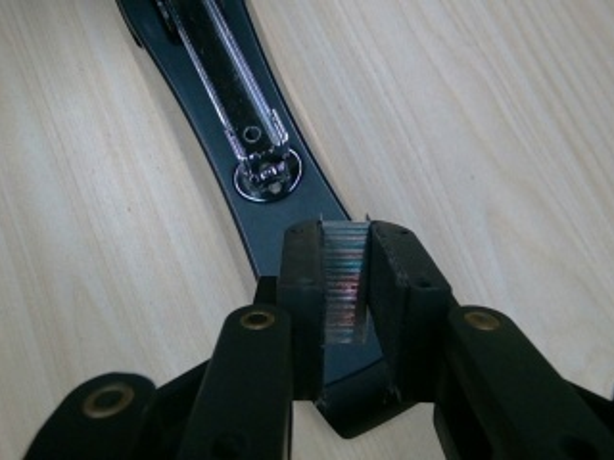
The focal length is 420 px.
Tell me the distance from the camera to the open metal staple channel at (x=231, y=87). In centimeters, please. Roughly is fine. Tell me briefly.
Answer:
Depth: 17 cm.
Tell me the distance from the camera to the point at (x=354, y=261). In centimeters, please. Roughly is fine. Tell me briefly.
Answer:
11 cm or so.
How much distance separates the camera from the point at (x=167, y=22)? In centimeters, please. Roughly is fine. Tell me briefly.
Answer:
Approximately 17 cm.
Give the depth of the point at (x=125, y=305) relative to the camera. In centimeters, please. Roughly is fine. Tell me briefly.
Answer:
Roughly 17 cm.
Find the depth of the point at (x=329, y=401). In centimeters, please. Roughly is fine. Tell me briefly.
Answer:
It's about 16 cm away.
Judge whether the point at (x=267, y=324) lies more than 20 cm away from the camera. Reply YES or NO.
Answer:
NO
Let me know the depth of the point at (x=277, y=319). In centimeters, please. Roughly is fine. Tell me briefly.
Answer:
The depth is 7 cm.
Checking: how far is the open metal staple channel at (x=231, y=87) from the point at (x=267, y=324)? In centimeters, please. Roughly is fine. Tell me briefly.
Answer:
~13 cm
